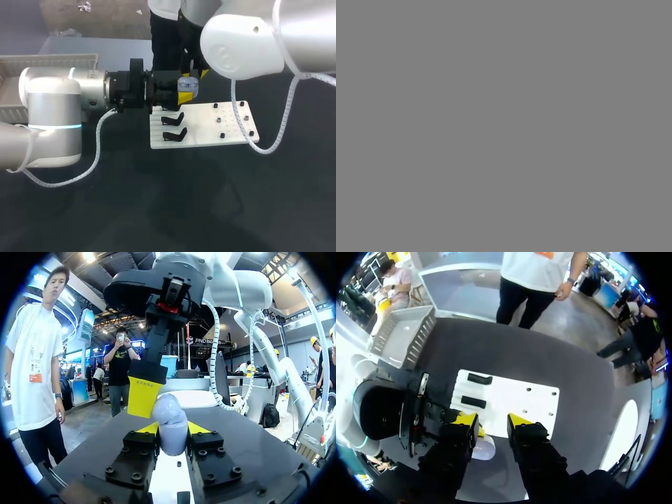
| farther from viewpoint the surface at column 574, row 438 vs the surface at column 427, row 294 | the surface at column 427, row 294 |
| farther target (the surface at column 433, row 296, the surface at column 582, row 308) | the surface at column 582, row 308 |
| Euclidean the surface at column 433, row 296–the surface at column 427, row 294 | 71.9 cm |
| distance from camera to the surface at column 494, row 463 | 24.2 cm |
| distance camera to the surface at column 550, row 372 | 31.1 cm |
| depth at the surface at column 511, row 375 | 30.5 cm |
